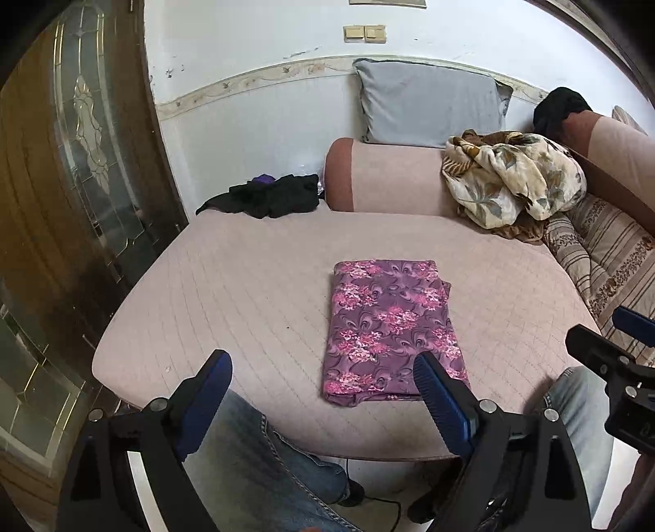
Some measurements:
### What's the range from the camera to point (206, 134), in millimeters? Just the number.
1023

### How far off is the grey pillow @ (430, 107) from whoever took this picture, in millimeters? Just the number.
734

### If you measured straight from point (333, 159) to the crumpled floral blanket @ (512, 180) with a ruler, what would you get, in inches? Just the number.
25.0

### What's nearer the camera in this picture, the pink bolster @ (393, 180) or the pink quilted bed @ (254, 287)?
pink quilted bed

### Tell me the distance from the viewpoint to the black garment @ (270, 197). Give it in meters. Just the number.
0.818

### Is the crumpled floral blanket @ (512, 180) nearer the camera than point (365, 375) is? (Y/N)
N.

